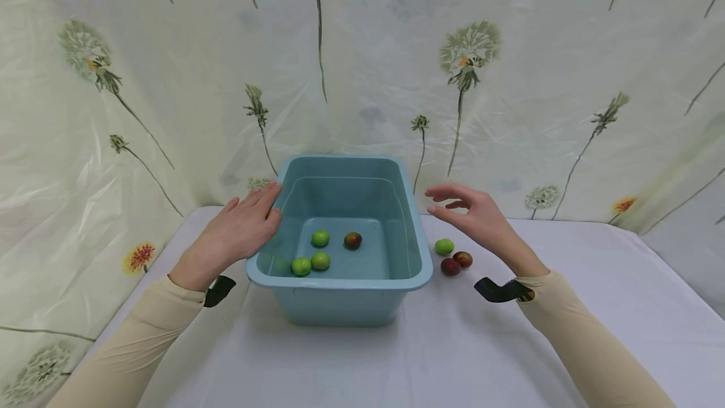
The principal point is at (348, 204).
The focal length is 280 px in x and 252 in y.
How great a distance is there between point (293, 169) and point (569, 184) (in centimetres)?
58.2

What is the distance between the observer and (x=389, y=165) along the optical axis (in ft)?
1.799

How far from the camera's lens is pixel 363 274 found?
0.515 meters

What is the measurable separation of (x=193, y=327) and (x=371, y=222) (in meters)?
0.387

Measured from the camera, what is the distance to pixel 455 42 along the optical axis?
1.398ft

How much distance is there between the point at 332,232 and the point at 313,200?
0.087 metres

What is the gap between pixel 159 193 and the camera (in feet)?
1.809

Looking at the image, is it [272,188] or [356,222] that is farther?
[356,222]

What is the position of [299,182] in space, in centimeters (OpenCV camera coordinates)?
(-10.2, -5.2, 58.4)

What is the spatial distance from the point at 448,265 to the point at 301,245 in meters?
0.288

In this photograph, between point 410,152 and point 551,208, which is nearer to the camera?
point 410,152

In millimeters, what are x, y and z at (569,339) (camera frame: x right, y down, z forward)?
(259, 175, 328)

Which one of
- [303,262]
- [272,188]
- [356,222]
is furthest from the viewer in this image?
[356,222]

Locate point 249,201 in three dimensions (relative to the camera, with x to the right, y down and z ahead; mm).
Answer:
(-145, -4, 412)

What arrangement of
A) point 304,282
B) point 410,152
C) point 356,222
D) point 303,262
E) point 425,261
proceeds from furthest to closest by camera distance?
point 356,222 > point 410,152 > point 303,262 > point 425,261 > point 304,282

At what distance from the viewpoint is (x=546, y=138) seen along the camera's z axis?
1.687 ft

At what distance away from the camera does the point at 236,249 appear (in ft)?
1.067

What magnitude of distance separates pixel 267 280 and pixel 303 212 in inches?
11.90

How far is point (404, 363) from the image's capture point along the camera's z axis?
16.05 inches

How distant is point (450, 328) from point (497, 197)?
335 mm

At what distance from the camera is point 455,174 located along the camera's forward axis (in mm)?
573

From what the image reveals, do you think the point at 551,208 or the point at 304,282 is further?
the point at 551,208

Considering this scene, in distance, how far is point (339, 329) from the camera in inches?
17.39
